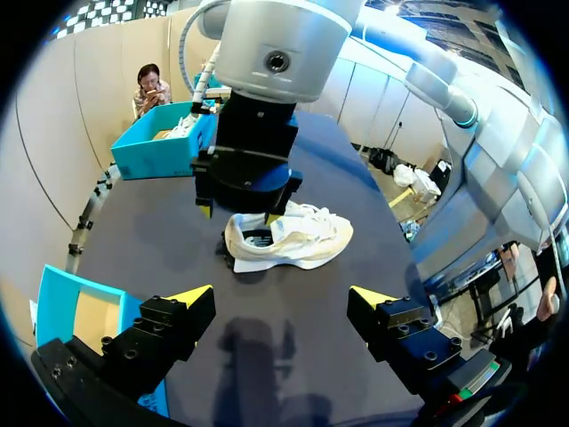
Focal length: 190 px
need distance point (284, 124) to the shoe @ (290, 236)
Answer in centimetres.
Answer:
20.5 cm
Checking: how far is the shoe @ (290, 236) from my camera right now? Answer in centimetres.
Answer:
31.8 cm
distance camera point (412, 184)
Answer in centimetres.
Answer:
205.9 cm
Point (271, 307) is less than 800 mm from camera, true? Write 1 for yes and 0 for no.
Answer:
1
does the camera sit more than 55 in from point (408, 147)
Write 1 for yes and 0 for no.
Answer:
1
